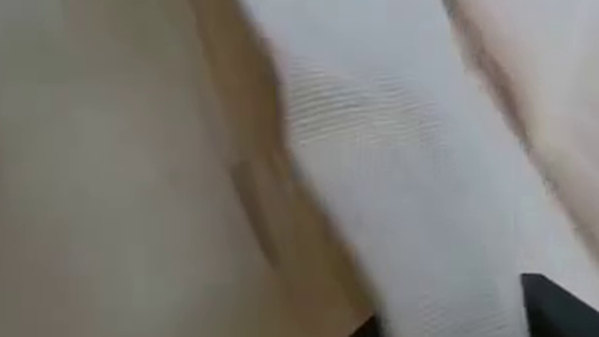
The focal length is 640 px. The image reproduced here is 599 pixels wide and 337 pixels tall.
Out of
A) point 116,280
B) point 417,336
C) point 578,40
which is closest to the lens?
point 417,336

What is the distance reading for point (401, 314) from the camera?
8.6 cm

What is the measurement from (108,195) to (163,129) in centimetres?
2.1

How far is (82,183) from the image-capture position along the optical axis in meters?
0.166

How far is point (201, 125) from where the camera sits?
0.173m

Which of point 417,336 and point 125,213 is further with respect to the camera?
point 125,213

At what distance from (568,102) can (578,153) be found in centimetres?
1.6

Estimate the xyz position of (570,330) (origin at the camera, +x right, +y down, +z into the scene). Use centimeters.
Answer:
(3.4, 2.1, 7.7)

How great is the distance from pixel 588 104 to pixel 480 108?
3.5 centimetres

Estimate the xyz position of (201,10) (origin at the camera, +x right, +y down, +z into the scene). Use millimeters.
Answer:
(-25, -42, 181)

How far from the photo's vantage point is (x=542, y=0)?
0.632ft

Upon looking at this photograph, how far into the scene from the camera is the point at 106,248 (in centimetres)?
16.3

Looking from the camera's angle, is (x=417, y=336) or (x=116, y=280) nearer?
(x=417, y=336)

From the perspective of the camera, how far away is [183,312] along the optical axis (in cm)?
16.1

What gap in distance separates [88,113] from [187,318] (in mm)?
56

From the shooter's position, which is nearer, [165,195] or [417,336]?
[417,336]

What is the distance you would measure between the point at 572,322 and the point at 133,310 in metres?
0.110

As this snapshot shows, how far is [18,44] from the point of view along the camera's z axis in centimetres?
17.3

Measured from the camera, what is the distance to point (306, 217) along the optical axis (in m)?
0.169

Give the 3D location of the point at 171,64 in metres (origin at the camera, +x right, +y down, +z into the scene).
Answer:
(-0.032, -0.027, 0.176)

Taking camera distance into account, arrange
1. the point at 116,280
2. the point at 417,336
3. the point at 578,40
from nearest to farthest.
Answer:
1. the point at 417,336
2. the point at 116,280
3. the point at 578,40

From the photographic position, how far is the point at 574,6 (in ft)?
0.636
